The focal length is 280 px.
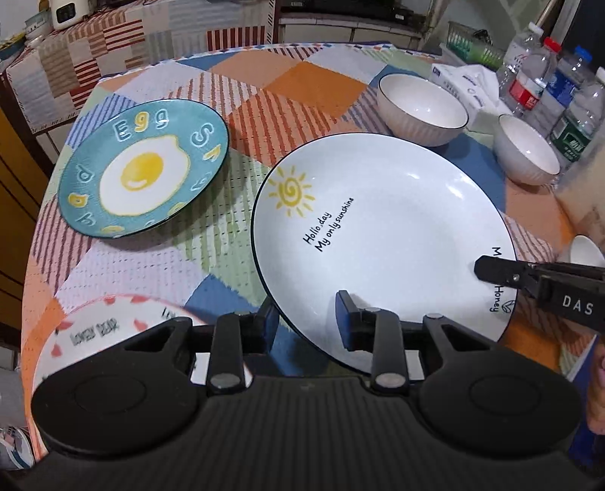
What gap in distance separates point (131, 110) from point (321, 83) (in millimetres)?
272

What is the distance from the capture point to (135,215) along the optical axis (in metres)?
0.231

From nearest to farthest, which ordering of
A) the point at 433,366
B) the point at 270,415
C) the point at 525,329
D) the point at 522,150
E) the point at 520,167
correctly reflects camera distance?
the point at 270,415
the point at 433,366
the point at 525,329
the point at 520,167
the point at 522,150

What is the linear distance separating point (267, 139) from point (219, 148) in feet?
0.219

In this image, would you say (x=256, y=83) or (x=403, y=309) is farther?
(x=256, y=83)

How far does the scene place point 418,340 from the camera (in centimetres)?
9.1

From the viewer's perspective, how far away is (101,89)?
361 millimetres

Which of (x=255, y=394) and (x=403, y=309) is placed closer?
(x=255, y=394)

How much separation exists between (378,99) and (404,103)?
62mm

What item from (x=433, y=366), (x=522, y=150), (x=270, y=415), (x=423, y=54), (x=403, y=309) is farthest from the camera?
(x=423, y=54)

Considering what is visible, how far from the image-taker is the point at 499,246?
0.606 feet

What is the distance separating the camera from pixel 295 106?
0.343 m

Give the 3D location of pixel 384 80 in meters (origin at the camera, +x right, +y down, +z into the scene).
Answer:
(0.097, -0.189, 0.302)

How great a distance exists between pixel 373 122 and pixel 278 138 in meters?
0.128

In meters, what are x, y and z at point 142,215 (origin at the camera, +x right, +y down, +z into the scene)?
(-0.153, -0.016, 0.232)

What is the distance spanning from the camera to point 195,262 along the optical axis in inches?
8.75

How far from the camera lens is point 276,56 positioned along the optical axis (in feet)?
1.396

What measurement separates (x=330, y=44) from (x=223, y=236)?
0.472 m

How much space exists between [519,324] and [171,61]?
0.646 meters

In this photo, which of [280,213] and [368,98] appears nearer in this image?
[280,213]

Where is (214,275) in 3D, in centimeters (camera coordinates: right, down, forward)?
(-7.4, 3.4, 21.8)

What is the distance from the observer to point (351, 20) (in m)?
1.010

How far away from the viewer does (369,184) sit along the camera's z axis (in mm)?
223
